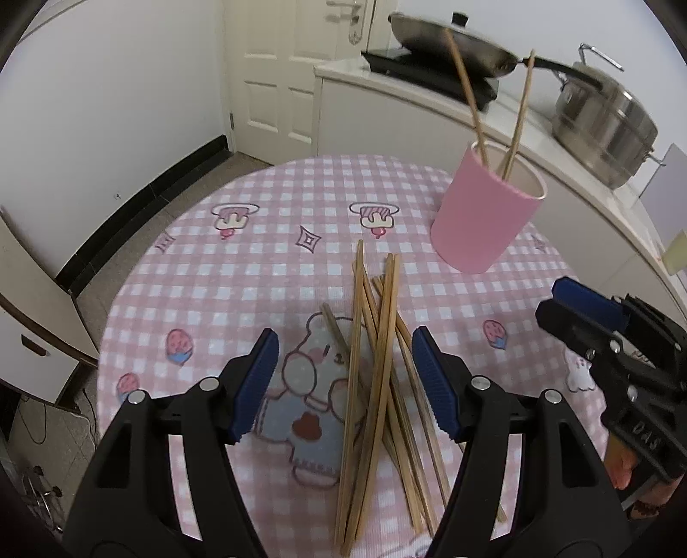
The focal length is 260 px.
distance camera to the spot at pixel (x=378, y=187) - 12.2in
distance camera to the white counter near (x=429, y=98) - 15.2in
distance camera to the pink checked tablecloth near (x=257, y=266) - 9.0in
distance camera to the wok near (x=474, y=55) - 14.1in
